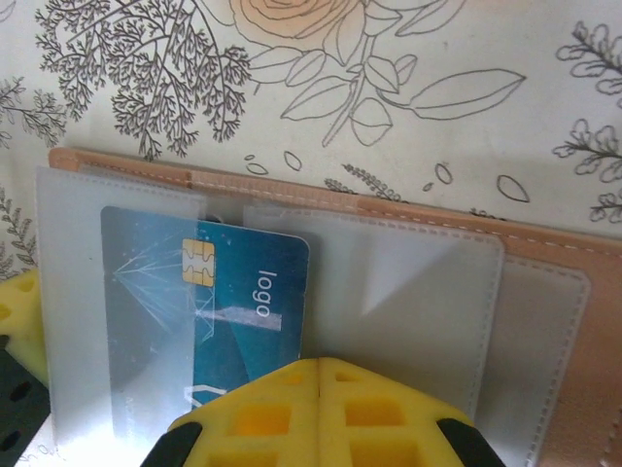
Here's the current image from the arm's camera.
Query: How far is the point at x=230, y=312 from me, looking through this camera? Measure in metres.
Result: Somewhere near 0.095 metres.
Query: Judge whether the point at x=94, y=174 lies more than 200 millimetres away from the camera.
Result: No
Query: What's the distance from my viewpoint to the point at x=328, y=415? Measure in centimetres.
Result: Maybe 6.5 centimetres.
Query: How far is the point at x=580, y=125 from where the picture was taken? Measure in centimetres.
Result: The depth is 6.7 centimetres.
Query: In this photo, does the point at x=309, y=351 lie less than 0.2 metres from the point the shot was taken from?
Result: Yes
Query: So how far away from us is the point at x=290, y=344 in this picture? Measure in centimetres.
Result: The point at x=290, y=344 sits about 9.2 centimetres away.
